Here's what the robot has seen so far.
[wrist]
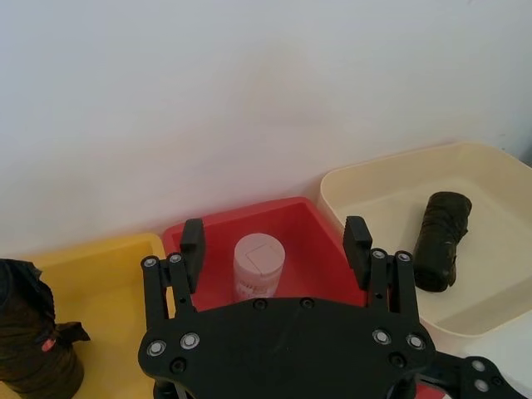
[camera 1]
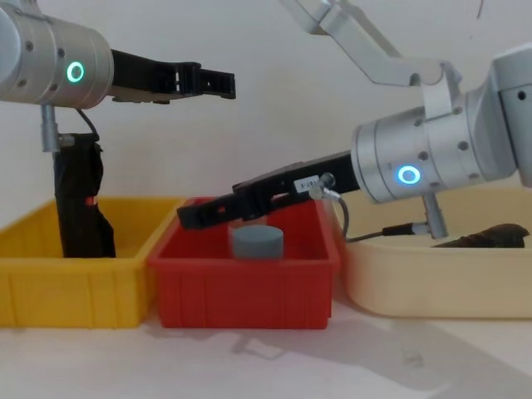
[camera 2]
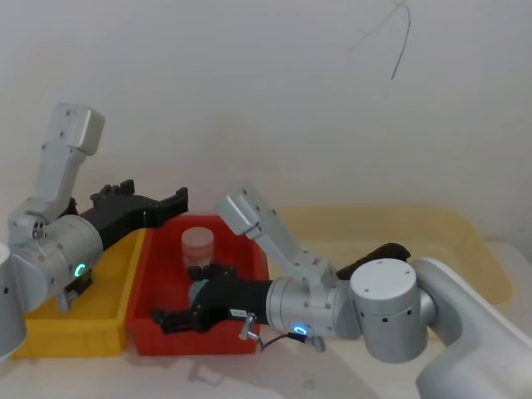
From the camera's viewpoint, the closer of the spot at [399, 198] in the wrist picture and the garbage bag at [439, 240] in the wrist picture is the garbage bag at [439, 240] in the wrist picture.
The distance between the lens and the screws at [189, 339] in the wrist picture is 10.3cm.
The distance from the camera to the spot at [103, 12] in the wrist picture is 21.9cm.
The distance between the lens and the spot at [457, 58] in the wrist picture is 45.5cm.
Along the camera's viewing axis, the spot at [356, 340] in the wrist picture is 10.2cm out.
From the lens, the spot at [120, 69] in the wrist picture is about 24.4cm away.
